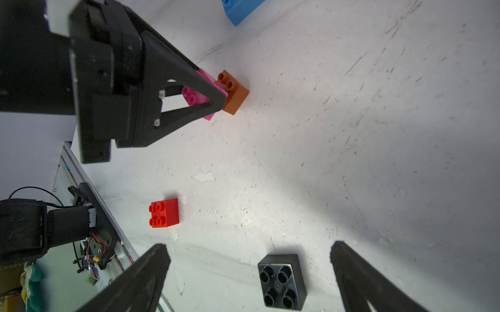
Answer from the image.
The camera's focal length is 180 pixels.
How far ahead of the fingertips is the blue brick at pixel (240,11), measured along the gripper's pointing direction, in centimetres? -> around 18.4cm
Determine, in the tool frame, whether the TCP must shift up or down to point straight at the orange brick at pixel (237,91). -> up
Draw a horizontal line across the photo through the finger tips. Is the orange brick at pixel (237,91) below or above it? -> above
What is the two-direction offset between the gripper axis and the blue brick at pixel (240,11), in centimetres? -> left 0.9cm; up 13.3cm
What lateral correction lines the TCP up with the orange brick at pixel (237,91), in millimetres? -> left 12mm
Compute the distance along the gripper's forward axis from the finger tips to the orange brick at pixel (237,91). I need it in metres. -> around 0.130m
